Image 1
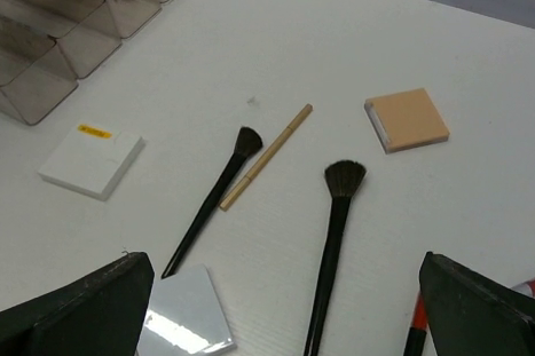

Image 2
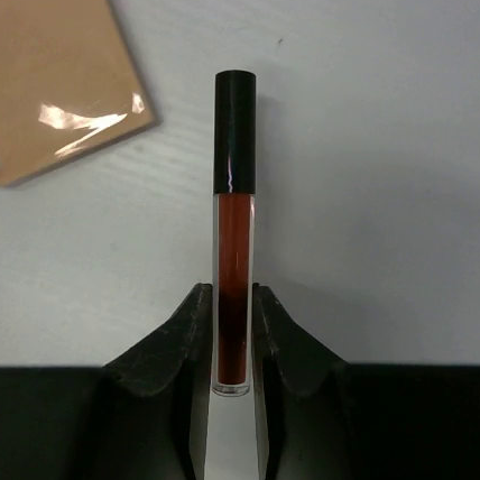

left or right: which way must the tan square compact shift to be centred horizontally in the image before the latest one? left
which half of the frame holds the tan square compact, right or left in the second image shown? left
